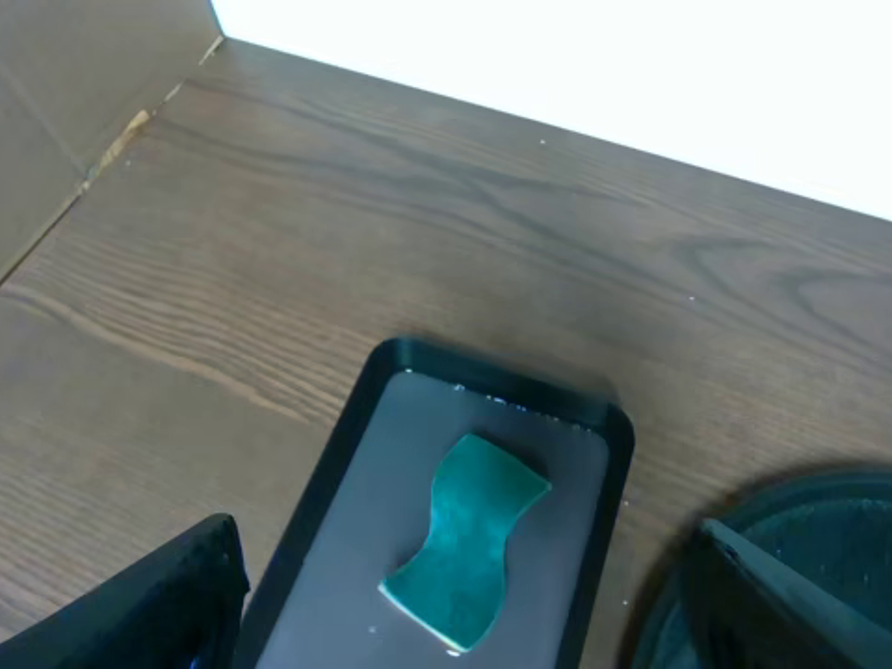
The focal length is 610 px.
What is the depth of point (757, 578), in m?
0.07
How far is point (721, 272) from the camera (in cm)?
49.9
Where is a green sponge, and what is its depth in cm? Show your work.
Pixel: (458, 629)
Edges: (425, 627), (510, 456)
Size in pixels = sqrt((510 - 425)^2 + (627 - 456)^2) = 191 px
True size ≈ 11.5 cm
Distance from the camera = focal length * true size / size in pixels = 610 * 11.5 / 191 = 36.7 cm
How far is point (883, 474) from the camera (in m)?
0.41
